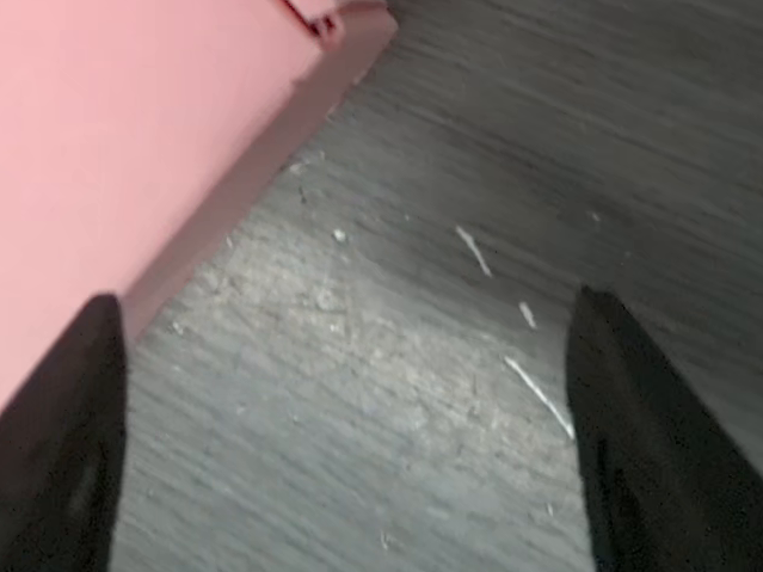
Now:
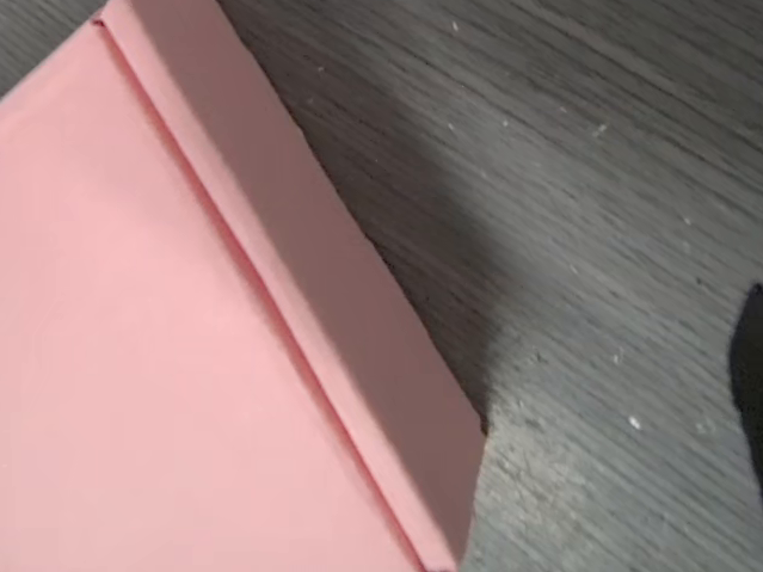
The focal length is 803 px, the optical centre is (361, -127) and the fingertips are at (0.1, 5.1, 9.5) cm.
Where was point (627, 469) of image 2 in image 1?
[540, 13]
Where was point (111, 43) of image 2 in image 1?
out of view
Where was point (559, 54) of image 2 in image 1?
out of view
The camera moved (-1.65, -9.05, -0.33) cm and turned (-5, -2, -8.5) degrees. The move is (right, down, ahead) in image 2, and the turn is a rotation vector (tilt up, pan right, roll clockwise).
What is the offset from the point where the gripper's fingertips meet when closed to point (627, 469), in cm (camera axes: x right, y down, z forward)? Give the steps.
Match in image 1: (540, 13)
Lens distortion: small
Without the rotation = (540, 13) rotated by (5, 2, 8.5) degrees = (550, -30)
Parallax in y = -30 − 469 = -499 px
Pixels from centre = -30 − (-127) = 97 px
Depth = (focal length × move down − pixels from centre × move ahead) ÷ parallax = (803 × (-9.05) − 97 × (-0.33)) ÷ (-499) = (-7267.15 − (-32.01)) ÷ (-499) = -7235.14 ÷ (-499) = 14.5 cm
Right of the camera ≈ 4.8 cm
Down from the camera ≈ 10.1 cm
Offset = (right, down, depth) − fingertips = (4.8, 10.1, 14.5) − (0.1, 5.1, 9.5) = (4.7, 5.0, 5.0) cm
Would closing now pinch that exact spot? no
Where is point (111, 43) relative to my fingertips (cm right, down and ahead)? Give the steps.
Match in image 1: out of view, so can't triangulate
Depth ≈ 14.7 cm
Right of the camera ≈ -4.6 cm
Down from the camera ≈ 2.9 cm
Offset = (right, down, depth) − fingertips = (-4.6, 2.9, 14.7) − (0.1, 5.1, 9.5) = (-4.7, -2.2, 5.2) cm
Would closing now pinch that exact spot? no
